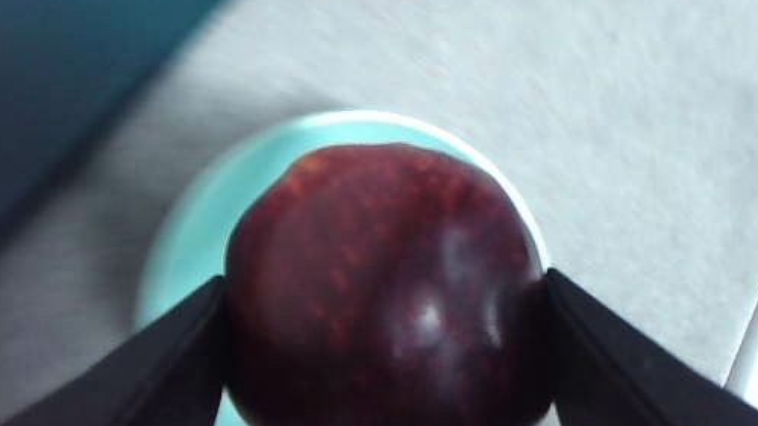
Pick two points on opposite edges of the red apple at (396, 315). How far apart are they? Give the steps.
True span ≈ 4.7 cm
Edges: (230, 318), (527, 313)
Span in the image = sqrt((527 - 230)^2 + (318 - 313)^2) = 297 px
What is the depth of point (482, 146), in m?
0.29
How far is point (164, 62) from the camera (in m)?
0.27
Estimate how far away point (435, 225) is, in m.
0.10
